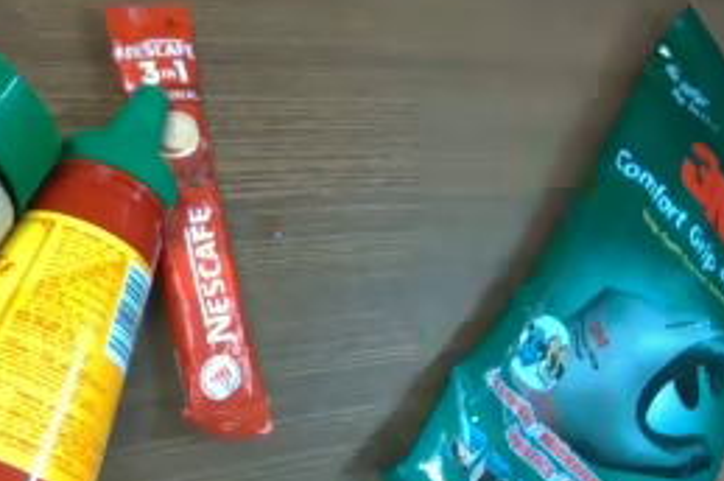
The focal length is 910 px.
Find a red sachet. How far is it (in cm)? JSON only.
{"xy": [149, 29], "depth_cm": 31.6}
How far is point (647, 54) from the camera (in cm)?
44.0
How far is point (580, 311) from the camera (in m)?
0.369
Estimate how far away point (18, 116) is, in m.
0.237
